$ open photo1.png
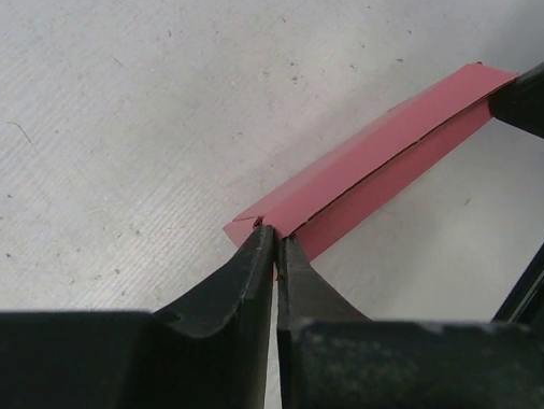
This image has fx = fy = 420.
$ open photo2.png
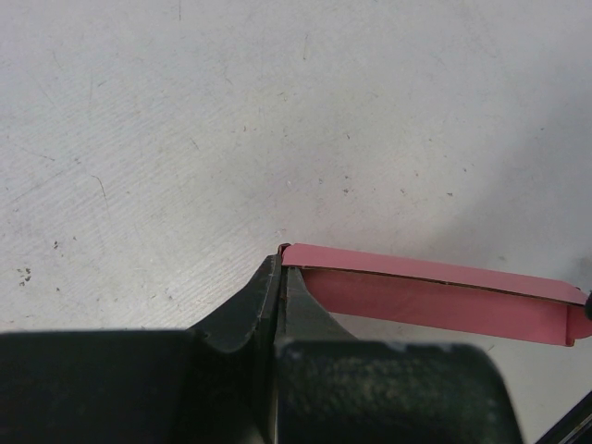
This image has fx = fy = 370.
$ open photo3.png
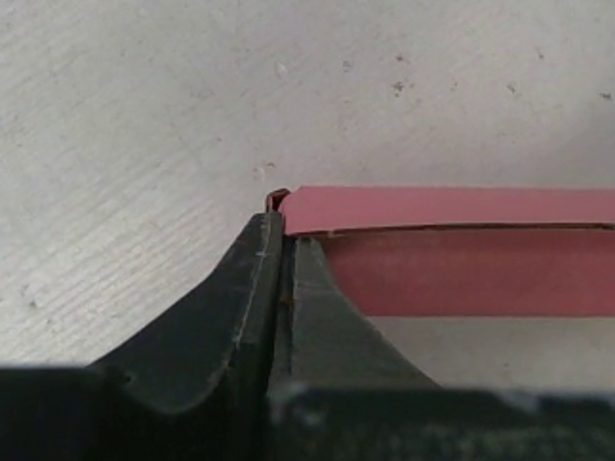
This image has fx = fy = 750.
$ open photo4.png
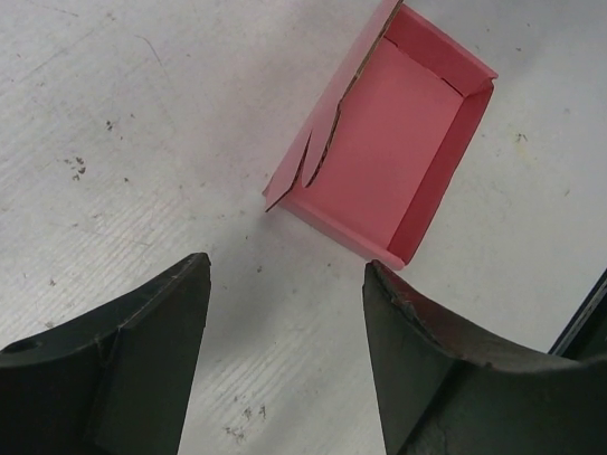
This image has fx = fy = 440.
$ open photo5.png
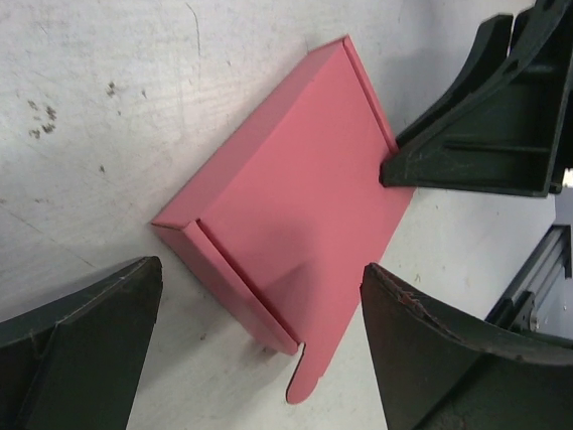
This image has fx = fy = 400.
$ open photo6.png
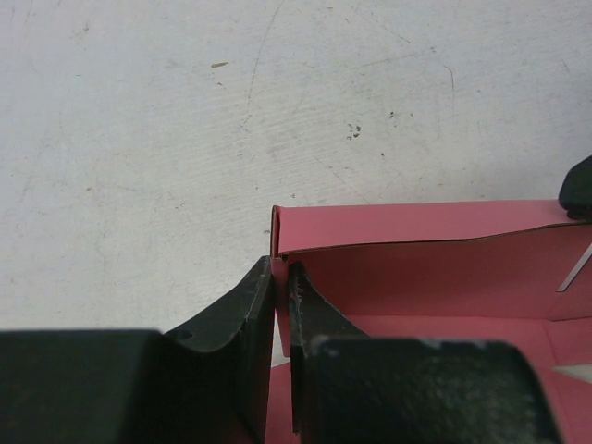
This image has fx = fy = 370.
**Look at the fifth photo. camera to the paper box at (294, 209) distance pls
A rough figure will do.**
7 inches

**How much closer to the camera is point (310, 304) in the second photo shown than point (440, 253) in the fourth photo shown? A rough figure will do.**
6 inches

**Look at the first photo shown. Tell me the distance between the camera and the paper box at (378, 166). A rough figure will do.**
6 inches

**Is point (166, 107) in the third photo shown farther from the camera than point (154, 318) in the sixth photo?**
yes

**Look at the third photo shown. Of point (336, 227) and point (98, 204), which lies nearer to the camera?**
point (336, 227)

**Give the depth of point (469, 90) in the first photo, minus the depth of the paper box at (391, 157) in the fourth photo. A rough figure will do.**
-3 inches

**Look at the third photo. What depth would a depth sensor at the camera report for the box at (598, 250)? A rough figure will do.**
6 inches

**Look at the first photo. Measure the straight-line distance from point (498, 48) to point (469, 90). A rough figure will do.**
5 inches

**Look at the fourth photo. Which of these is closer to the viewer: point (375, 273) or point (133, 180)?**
point (375, 273)

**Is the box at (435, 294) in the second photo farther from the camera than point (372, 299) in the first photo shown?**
no

